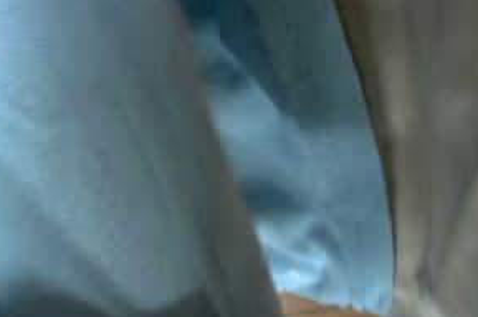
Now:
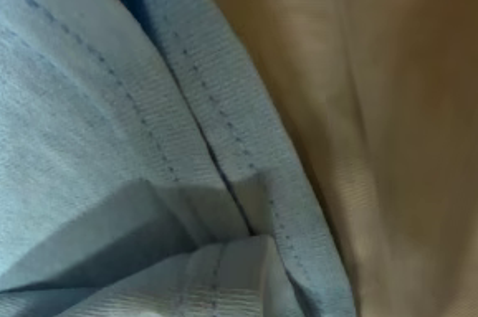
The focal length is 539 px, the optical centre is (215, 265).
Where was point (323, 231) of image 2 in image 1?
[363, 95]
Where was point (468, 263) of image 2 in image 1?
out of view
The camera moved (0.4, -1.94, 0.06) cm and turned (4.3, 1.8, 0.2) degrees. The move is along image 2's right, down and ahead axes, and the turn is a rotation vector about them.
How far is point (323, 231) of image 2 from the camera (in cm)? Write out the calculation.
Same point in image 1: (363, 95)
Lens distortion: small
Corrected for the turn = (363, 95) rotated by (-4.3, -1.8, -0.2) degrees = (342, 139)
Parallax in y = 139 - 231 = -92 px
Pixels from centre = 139 - 265 = -126 px
Depth = (focal length · move down - pixels from centre · move ahead) / parallax = (539 · (-1.94) - (-126) · 0.06) / (-92) = (-1045.66 - (-7.56)) / (-92) = -1038.1 / (-92) = 11.3 cm
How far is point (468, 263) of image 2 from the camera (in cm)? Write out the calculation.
Same point in image 1: out of view, so can't triangulate
Depth ≈ 8.3 cm
